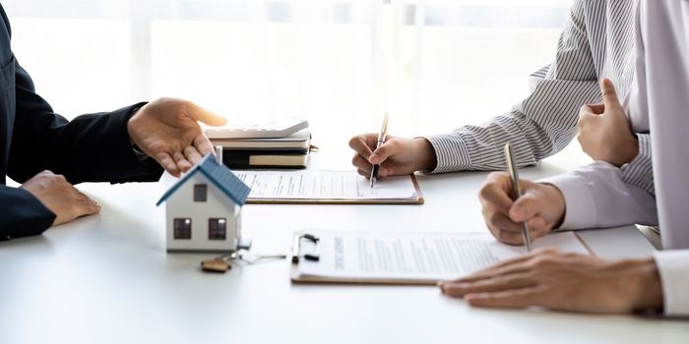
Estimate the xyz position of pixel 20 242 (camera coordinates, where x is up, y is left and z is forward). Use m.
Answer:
(-0.10, 0.47, 1.22)

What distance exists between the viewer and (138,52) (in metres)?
3.13

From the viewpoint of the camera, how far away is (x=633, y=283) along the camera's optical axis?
0.97 m

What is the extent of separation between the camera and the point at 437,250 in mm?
1177

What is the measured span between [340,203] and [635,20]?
57 centimetres

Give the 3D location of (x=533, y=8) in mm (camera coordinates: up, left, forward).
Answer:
(592, -684, 3059)

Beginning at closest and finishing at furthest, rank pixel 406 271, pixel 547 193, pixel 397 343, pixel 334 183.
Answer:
pixel 397 343, pixel 406 271, pixel 547 193, pixel 334 183

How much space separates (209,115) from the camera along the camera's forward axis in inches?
59.7

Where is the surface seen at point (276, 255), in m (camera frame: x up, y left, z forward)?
(-0.12, 0.09, 1.17)

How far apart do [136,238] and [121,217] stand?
120 mm

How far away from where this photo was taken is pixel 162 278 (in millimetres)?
1081

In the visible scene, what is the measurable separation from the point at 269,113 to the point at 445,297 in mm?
2172

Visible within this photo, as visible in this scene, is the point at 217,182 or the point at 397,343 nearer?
the point at 397,343

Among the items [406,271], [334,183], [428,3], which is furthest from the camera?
[428,3]

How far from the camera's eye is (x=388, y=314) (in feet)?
3.19

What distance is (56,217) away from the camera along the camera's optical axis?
1.28 m

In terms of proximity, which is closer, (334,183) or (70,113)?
(334,183)

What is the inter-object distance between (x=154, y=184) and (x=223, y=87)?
1.61m

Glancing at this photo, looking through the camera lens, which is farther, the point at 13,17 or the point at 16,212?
the point at 13,17

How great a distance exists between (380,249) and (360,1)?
6.62 feet

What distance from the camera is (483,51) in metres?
3.13

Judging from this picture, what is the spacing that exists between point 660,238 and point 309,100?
2.00 metres

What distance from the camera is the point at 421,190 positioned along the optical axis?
5.10ft
